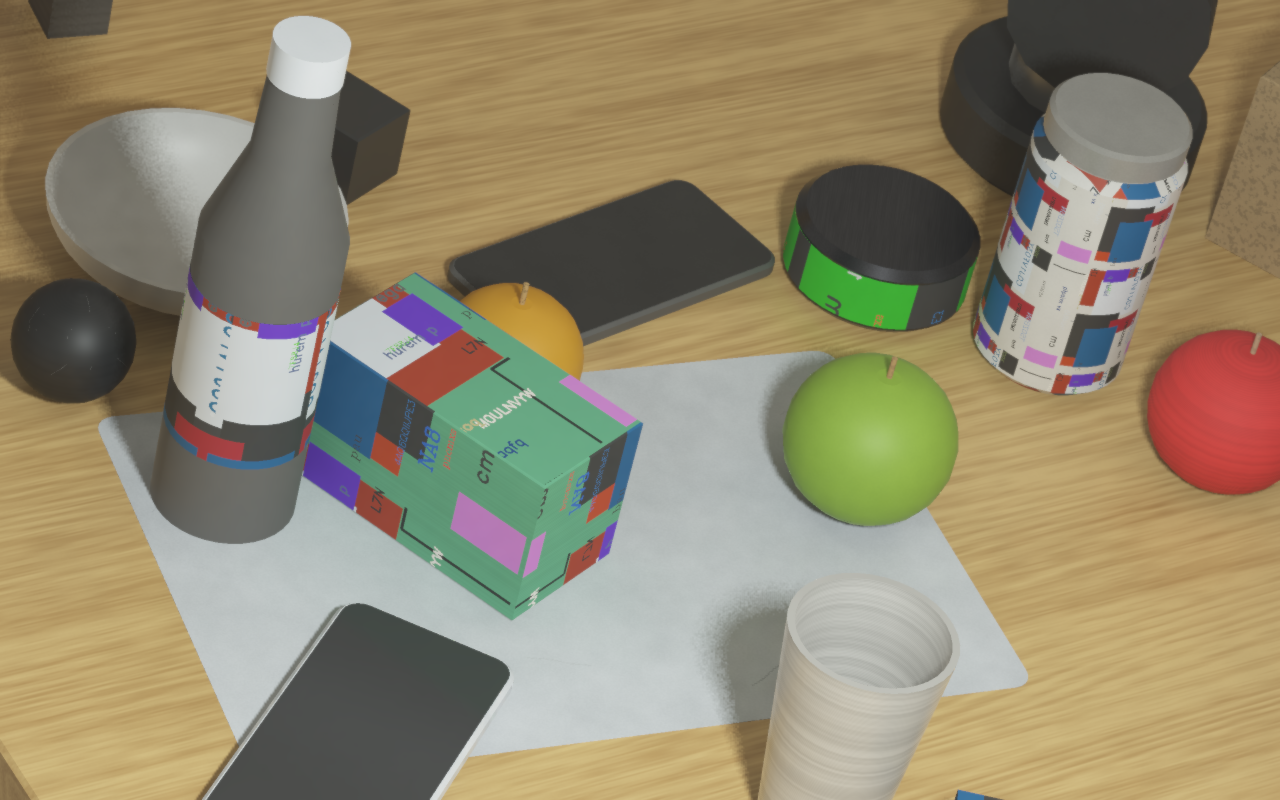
Estimate how far the ball @ (73, 340) lies from the box @ (468, 446) in the physical scene.
1) 4 cm
2) 17 cm
3) 8 cm
4) 2 cm
=> 2
Say the depth of the can @ (881, 248).
1) 218 cm
2) 982 cm
3) 462 cm
=> 1
Based on this photo, what's the distance between the jar @ (1083, 234) and the can @ (881, 248)?
1) 21 cm
2) 10 cm
=> 2
How far does the camera sit from the surface at (51, 740)?
1) 89 cm
2) 188 cm
=> 2
